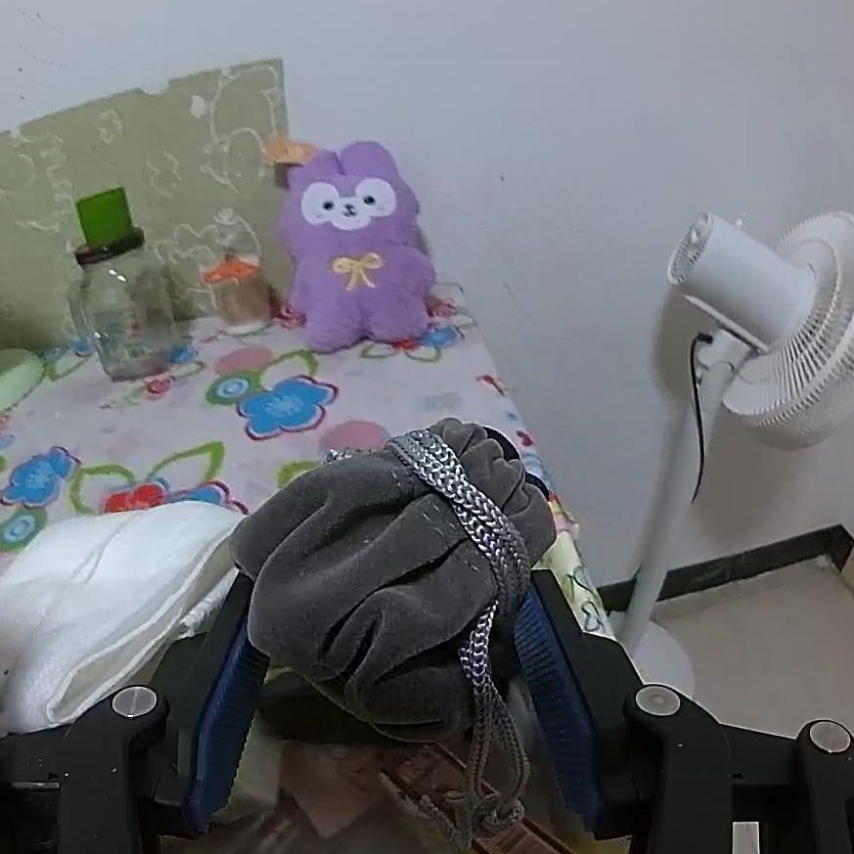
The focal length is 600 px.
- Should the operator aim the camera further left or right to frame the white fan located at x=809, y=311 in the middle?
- Right.
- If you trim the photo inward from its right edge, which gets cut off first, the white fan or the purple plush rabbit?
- The white fan.
